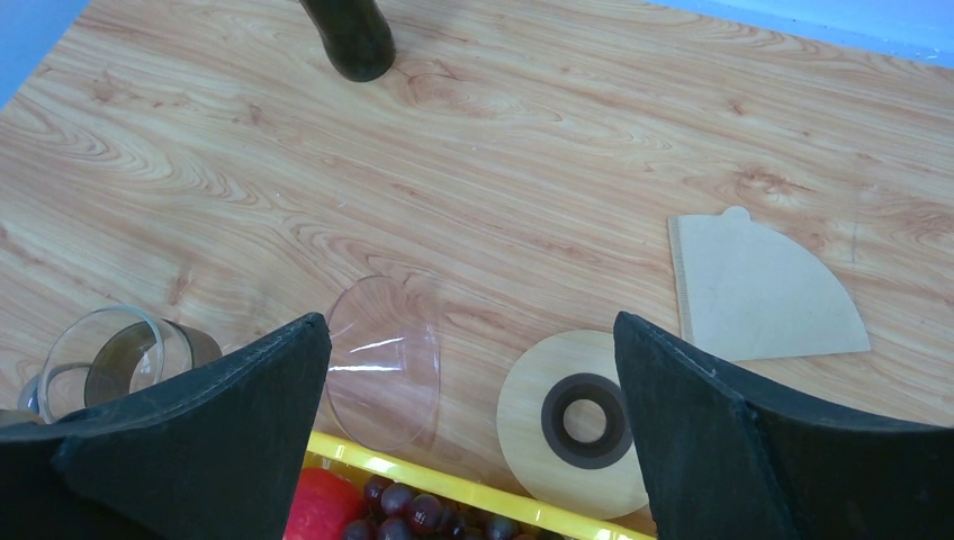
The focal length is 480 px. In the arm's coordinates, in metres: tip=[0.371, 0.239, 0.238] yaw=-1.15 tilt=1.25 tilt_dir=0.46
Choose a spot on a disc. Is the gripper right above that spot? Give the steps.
Disc: pixel (577, 471)
Going straight down, the gripper lands at: (501, 396)
Error right in the picture: about 0.049 m
Error up in the picture: about -0.048 m
Picture right, in the arm's axes = (cos(yaw), sin(yaw)) = (cos(-1.15), sin(-1.15)) = (0.408, -0.913)
Picture up, in the arm's axes = (-sin(yaw), cos(yaw)) = (0.913, 0.408)
Move = error right * picture right + error up * picture up = 0.049 * (0.408, -0.913) + (-0.048) * (0.913, 0.408) = (-0.024, -0.064) m
New position = tip + move = (0.371, 0.239) + (-0.024, -0.064) = (0.347, 0.175) m
Length of the move = sqrt((-0.024)^2 + (-0.064)^2) = 0.068 m
Lined up (within 0.02 m)? 0.068 >= 0.02, so no
